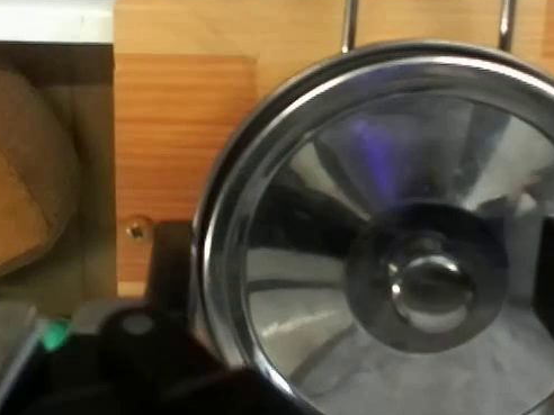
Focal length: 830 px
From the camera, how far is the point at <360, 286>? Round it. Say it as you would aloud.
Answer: twenty centimetres
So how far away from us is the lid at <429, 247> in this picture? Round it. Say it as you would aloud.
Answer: twenty centimetres
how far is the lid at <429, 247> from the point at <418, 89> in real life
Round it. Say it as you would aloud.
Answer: four centimetres
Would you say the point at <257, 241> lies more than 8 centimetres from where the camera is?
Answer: yes
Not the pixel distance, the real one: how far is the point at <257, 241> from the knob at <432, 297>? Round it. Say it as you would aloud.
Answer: four centimetres
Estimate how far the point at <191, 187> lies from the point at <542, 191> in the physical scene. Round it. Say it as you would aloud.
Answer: nine centimetres
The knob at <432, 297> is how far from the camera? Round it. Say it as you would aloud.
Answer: twenty centimetres
